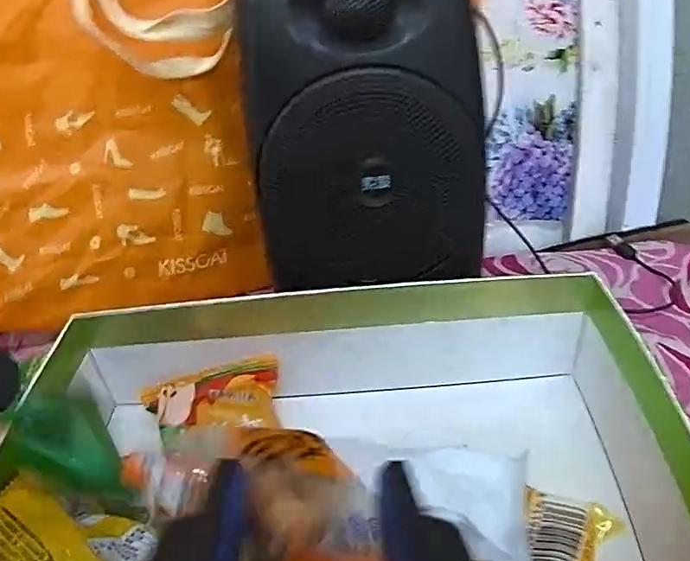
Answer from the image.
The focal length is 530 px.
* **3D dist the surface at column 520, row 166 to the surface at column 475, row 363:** 0.22 metres
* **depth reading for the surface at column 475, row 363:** 0.28 metres
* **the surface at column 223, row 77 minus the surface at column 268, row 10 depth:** 0.09 metres
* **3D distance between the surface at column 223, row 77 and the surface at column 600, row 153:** 0.31 metres
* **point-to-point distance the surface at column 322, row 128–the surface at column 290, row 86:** 0.03 metres
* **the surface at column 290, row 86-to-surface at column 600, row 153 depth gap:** 0.17 metres
